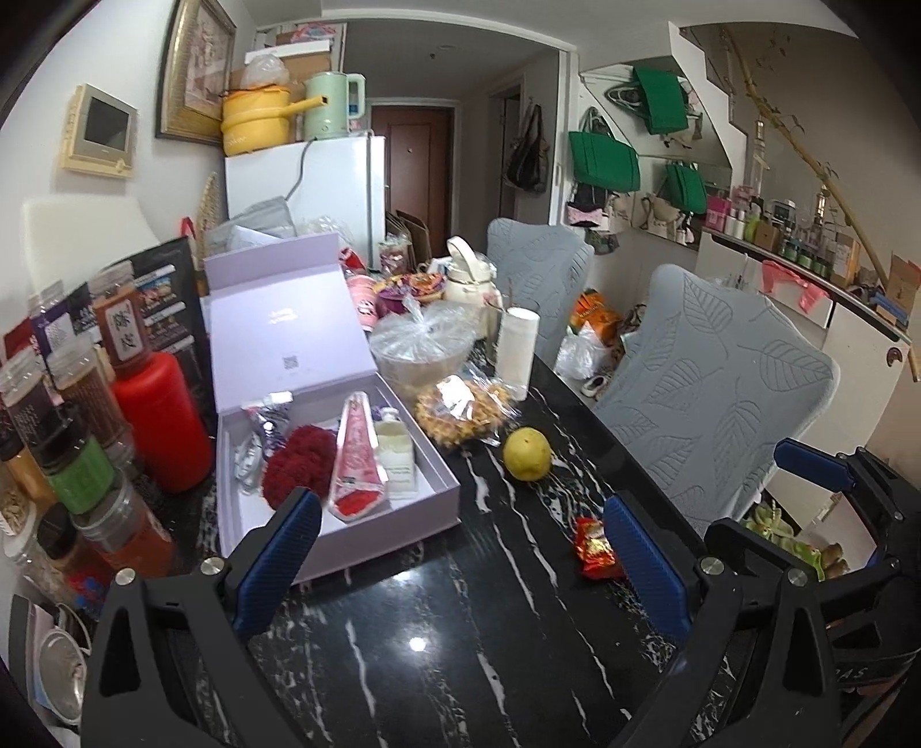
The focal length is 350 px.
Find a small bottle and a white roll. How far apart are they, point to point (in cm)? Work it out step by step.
Small bottle: pixel (398, 455), depth ≈ 37.3 cm
White roll: pixel (518, 351), depth ≈ 47.9 cm
Difference across the image ≈ 19.2 cm
Depth difference = 47.9 - 37.3 = 10.6 cm
Straight-line distance = √(difference across the image² + depth difference²) = √(19.2² + 10.6²) = 21.9 cm
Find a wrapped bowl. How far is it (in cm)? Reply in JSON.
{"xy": [423, 346], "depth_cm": 44.7}
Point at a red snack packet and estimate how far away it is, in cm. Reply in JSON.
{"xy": [596, 547], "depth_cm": 28.1}
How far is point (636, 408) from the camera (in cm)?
64.4
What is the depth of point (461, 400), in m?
0.428
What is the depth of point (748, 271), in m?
1.093
